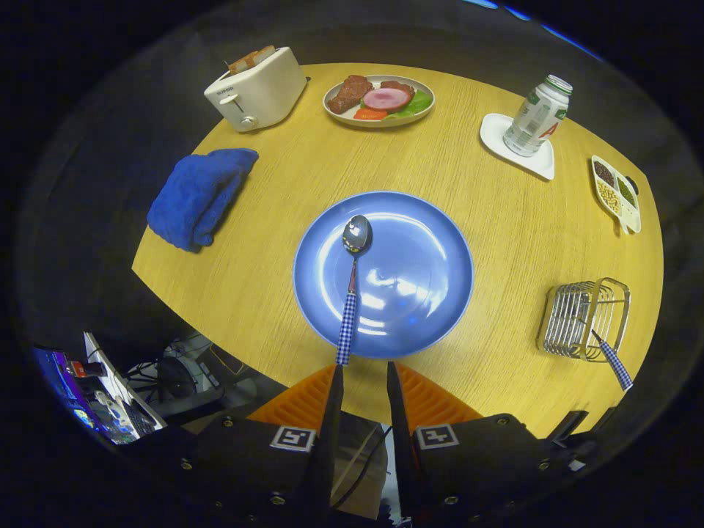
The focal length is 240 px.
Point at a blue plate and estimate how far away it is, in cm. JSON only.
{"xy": [416, 265], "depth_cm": 28.2}
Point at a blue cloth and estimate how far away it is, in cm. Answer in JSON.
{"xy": [204, 182], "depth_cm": 27.2}
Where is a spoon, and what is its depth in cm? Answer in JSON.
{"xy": [357, 233], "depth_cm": 28.4}
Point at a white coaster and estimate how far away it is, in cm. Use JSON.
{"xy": [540, 162], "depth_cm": 28.5}
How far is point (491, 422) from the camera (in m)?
0.064
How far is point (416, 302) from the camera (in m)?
0.272
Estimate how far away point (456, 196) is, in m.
0.299
